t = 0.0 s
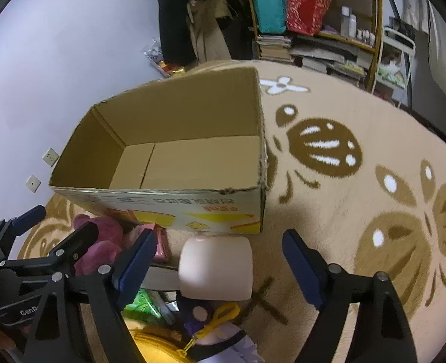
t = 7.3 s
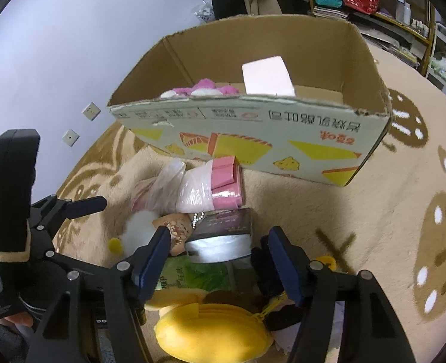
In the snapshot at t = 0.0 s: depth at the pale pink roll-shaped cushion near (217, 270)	11.4 centimeters
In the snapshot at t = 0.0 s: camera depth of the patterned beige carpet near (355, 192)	18.9 centimeters
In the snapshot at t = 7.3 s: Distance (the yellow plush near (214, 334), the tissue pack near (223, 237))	6.3 centimeters
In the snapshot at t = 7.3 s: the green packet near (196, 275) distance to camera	14.1 centimeters
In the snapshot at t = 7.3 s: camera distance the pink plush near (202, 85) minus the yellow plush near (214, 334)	13.5 centimeters
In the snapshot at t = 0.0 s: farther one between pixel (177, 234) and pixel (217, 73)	Pixel (177, 234)
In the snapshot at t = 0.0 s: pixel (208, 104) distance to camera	21.5 centimeters
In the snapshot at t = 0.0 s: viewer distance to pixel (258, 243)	18.8 centimeters
